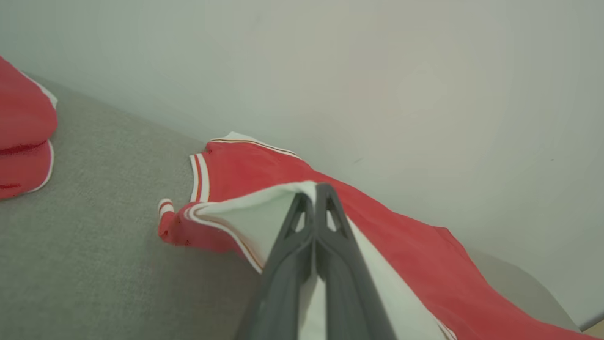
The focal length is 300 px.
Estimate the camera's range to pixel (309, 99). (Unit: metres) Around 0.488 m.
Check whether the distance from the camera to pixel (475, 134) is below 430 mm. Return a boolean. False
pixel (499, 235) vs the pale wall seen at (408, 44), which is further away Pixel (499, 235).
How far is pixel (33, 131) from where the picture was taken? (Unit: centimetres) Around 21.9 cm.
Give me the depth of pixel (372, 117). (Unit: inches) Around 20.2 in.
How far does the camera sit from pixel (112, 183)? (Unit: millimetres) Around 236 mm.
